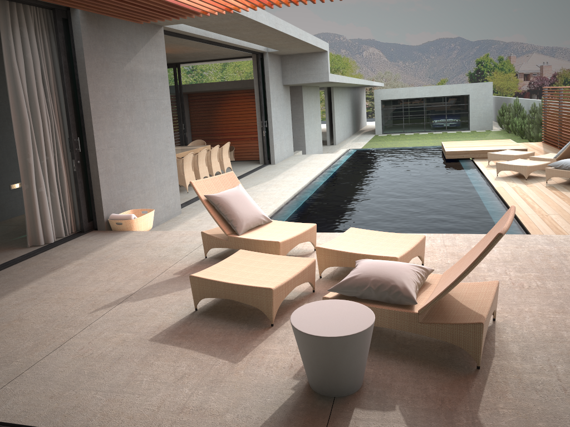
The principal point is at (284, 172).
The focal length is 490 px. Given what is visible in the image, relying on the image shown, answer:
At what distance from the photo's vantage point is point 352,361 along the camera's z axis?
2.61 meters

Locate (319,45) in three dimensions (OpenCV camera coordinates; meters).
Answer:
(0.98, -3.59, 13.89)

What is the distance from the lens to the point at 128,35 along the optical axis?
7.34 m

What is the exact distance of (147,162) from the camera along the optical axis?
7779 millimetres

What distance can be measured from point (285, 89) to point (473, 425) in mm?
14175

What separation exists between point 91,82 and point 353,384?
534 cm

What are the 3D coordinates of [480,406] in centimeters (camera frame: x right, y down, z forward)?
(100, 120, 252)

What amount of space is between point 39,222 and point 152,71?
3111mm

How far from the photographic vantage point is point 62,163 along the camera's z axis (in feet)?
21.0

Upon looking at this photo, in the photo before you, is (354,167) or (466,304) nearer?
(466,304)

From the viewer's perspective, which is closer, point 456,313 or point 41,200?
point 456,313

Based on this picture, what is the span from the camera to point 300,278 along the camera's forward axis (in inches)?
152

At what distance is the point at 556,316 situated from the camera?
3.42 meters

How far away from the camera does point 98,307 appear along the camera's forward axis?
13.5 feet

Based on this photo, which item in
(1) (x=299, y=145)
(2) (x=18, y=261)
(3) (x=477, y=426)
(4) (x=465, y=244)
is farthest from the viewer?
(1) (x=299, y=145)

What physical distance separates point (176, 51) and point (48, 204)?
7.24m

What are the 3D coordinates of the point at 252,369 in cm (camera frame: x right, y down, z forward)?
(-20, 121, 301)

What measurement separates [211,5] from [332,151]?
1666 cm

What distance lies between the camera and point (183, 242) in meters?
5.90

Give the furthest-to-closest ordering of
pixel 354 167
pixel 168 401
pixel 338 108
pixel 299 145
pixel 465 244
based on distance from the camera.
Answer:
pixel 338 108, pixel 299 145, pixel 354 167, pixel 465 244, pixel 168 401

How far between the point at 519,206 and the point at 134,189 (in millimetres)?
5981

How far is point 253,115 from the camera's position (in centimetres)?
1924

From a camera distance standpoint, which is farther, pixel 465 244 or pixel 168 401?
pixel 465 244
